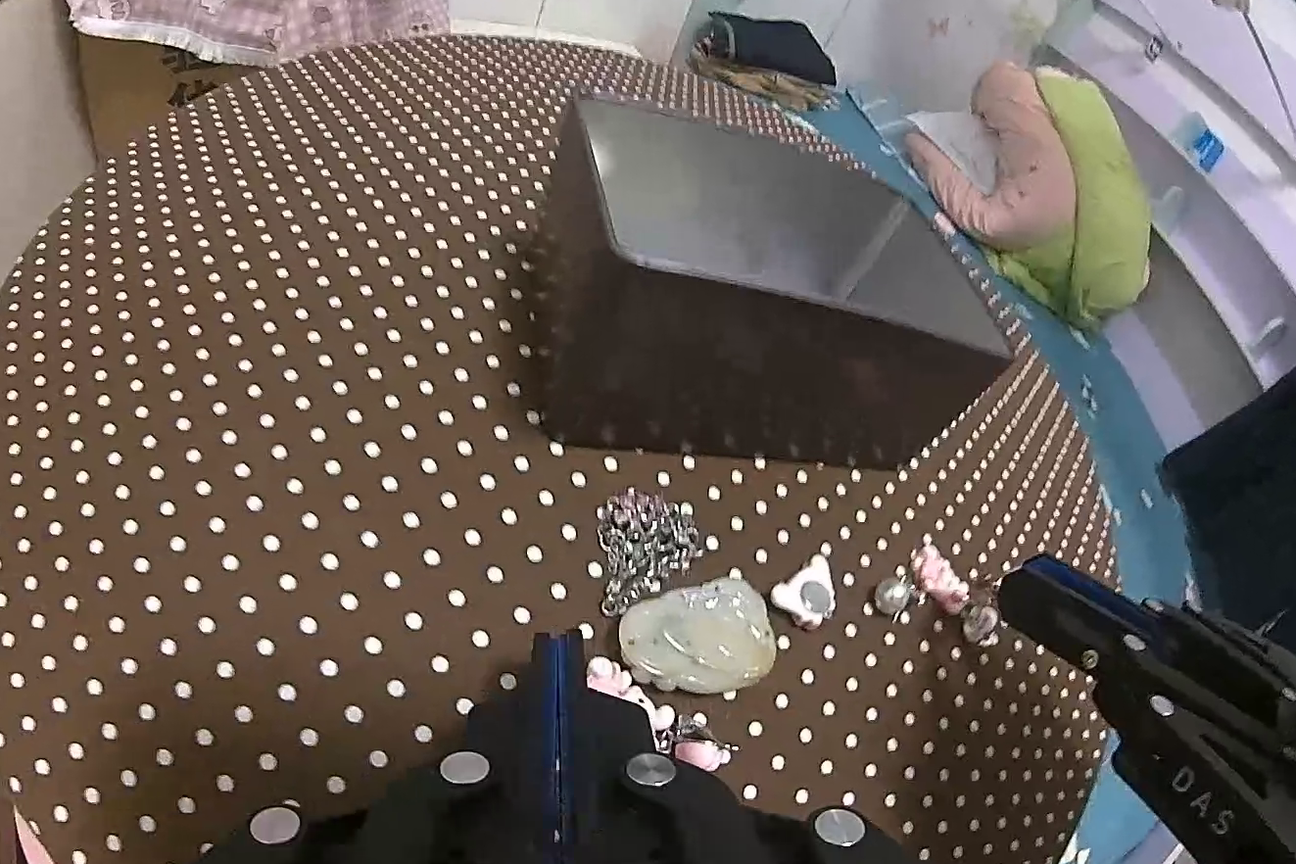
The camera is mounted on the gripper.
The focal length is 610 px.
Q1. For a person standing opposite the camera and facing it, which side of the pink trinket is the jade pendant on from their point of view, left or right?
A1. Right

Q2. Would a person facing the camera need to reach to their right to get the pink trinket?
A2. No

